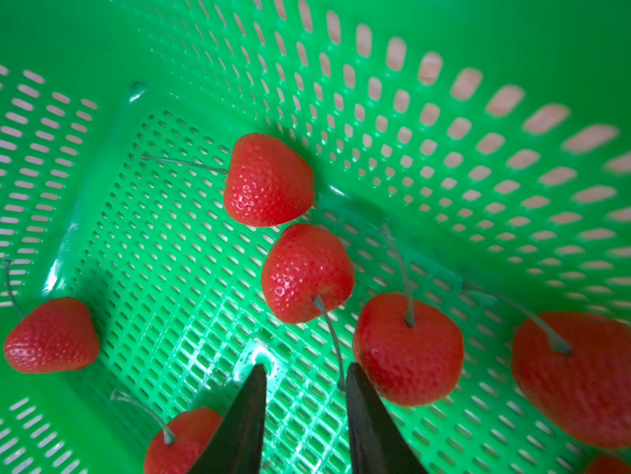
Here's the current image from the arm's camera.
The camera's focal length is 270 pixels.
**distance camera the spot at pixel [317, 388]
I need it in centimetres. Answer in a sentence.**
By my estimate, the spot at pixel [317, 388] is 13 cm from the camera.

**distance camera the spot at pixel [29, 439]
I need it in centimetres. Answer in a sentence.**
By my estimate, the spot at pixel [29, 439] is 14 cm from the camera.

**distance camera the spot at pixel [547, 34]
I need it in centimetres. Answer in a sentence.**
By my estimate, the spot at pixel [547, 34] is 4 cm from the camera.

**distance camera the spot at pixel [344, 183]
I need it in centimetres. Answer in a sentence.**
By my estimate, the spot at pixel [344, 183] is 13 cm from the camera.

**distance camera the spot at pixel [389, 201]
I need it in centimetres. Answer in a sentence.**
By my estimate, the spot at pixel [389, 201] is 12 cm from the camera.

**distance camera the spot at pixel [187, 227]
I need it in centimetres. Answer in a sentence.**
By my estimate, the spot at pixel [187, 227] is 15 cm from the camera.

**How far does the camera sit from the spot at pixel [217, 270] in centimetres? Answer in a sentence.**
Looking through the camera, the spot at pixel [217, 270] is about 15 cm away.

